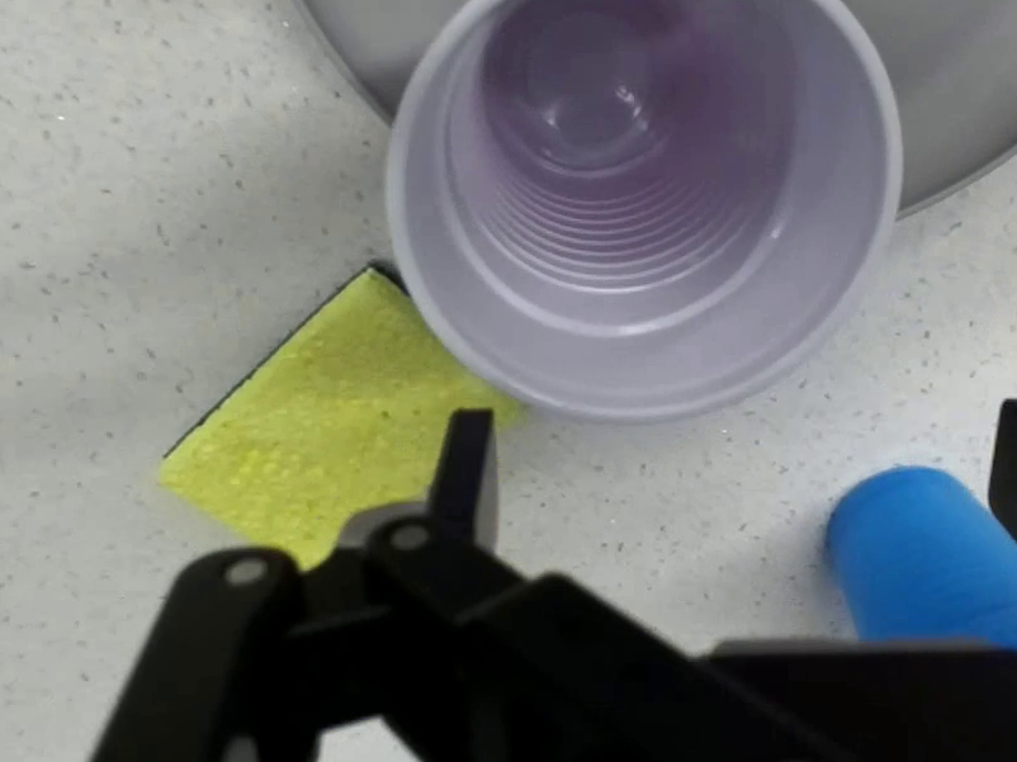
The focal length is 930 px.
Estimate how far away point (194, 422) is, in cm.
32.4
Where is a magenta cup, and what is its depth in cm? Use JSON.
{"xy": [644, 148], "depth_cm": 28.0}
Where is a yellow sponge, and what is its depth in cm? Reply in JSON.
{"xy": [312, 450], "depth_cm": 31.2}
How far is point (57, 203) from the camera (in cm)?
28.5
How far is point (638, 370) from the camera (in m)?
0.197
